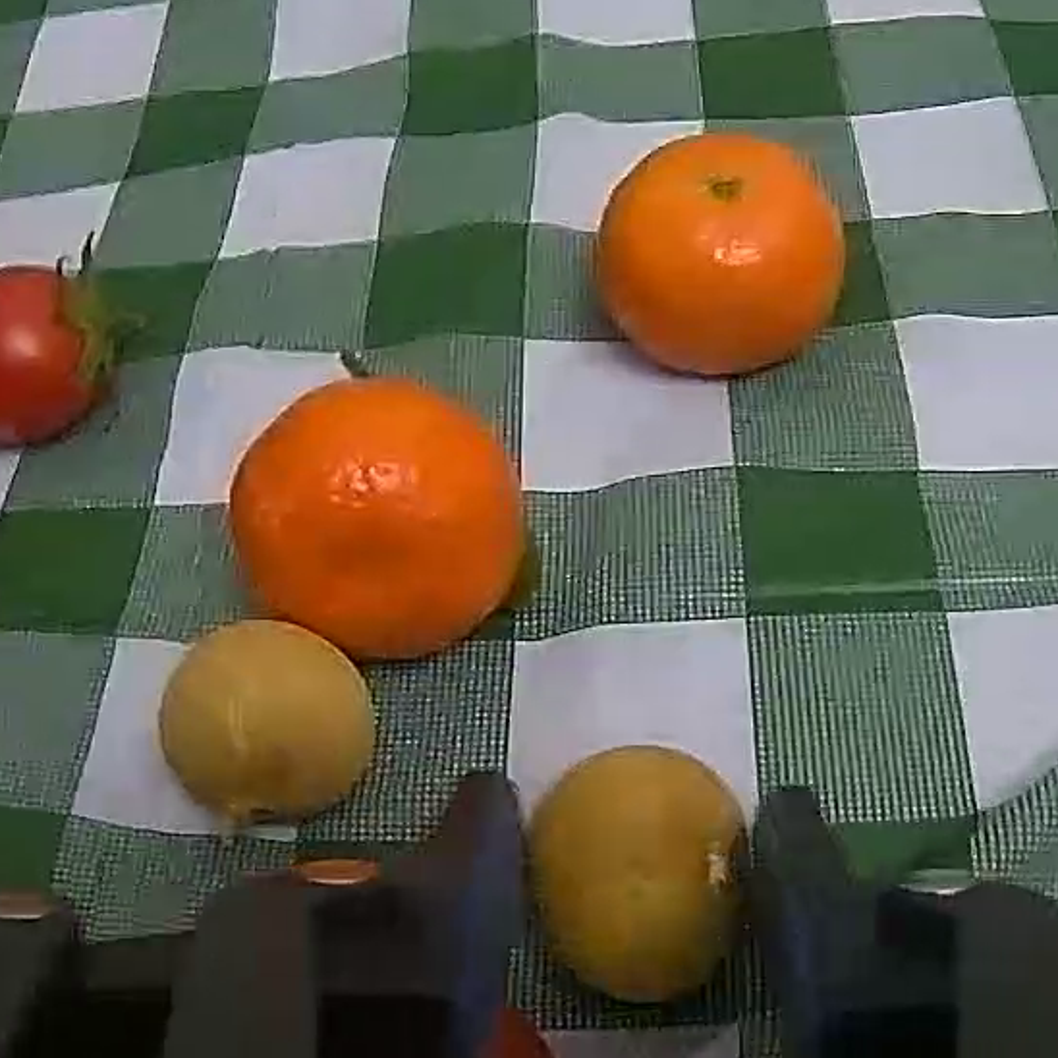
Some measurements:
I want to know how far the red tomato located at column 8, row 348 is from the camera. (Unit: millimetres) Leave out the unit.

225

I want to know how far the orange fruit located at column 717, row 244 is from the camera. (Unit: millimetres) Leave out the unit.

220

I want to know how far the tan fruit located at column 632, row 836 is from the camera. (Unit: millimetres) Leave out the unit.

140

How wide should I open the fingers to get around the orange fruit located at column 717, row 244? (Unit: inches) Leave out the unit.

1.5

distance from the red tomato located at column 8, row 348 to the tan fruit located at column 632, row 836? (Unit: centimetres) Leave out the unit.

14.6

